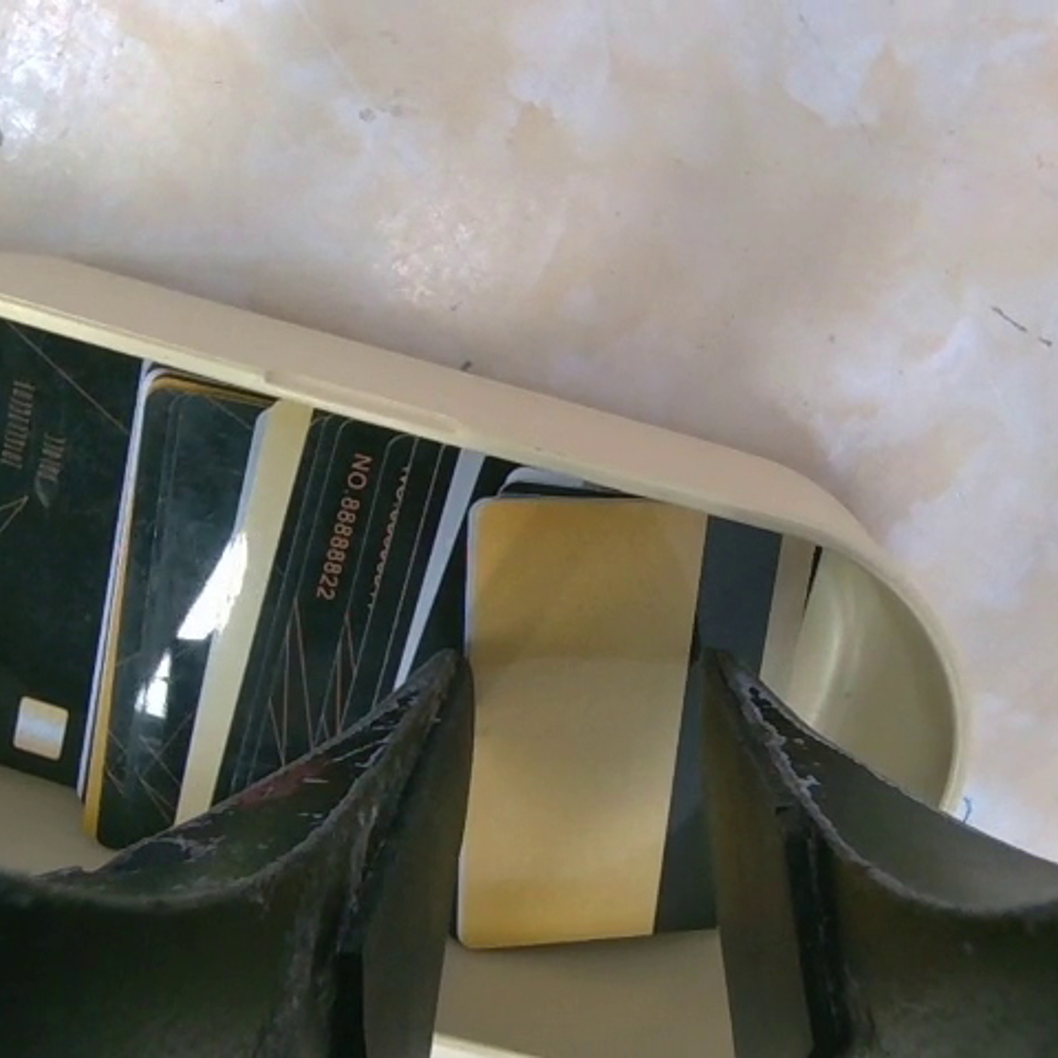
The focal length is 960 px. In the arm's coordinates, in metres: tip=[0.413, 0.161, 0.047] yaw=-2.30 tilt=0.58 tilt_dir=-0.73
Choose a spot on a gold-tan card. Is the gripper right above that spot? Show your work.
Gold-tan card: pixel (580, 563)
Where the gripper would land: (586, 661)
Error right in the picture ≈ -0.001 m
Error up in the picture ≈ 0.016 m
Picture right, in the arm's axes = (cos(yaw), sin(yaw)) = (cos(-2.30), sin(-2.30)) = (-0.666, -0.746)
Picture up, in the arm's axes = (-sin(yaw), cos(yaw)) = (0.746, -0.666)
Move = error right * picture right + error up * picture up = -0.001 * (-0.666, -0.746) + 0.016 * (0.746, -0.666) = (0.013, -0.010) m
New position = tip + move = (0.413, 0.161) + (0.013, -0.010) = (0.426, 0.151) m
Distance to move = sqrt(0.013^2 + (-0.010)^2) = 0.016 m
Lined up (within 0.02 m)? 0.016 < 0.02, so yes
